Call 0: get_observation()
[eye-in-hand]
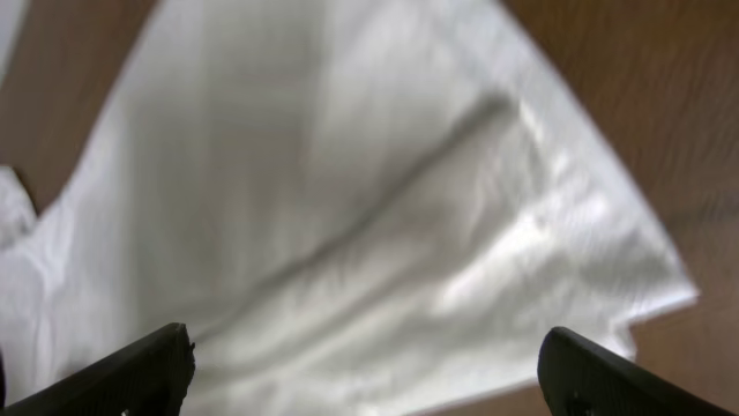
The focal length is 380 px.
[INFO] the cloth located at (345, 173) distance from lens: 20.9 centimetres
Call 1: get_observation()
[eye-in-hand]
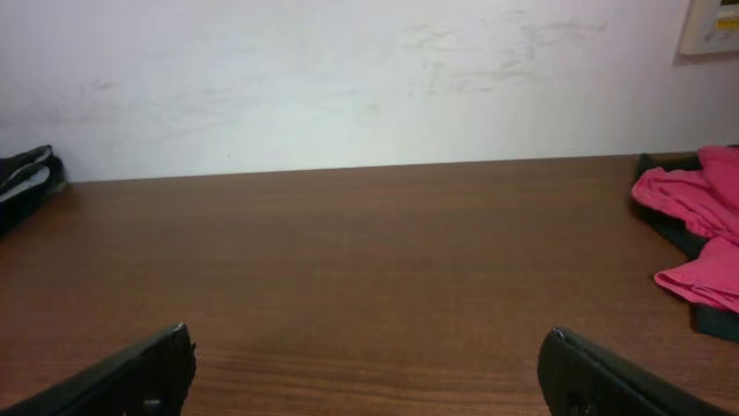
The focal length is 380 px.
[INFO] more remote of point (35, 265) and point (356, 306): Point (35, 265)
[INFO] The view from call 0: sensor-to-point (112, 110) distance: 30.4 centimetres
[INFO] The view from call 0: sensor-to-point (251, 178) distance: 24.3 centimetres
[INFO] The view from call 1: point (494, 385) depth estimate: 26.4 centimetres
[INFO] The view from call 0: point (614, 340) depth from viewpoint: 15.8 centimetres
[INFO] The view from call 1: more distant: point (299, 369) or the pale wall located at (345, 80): The pale wall located at (345, 80)
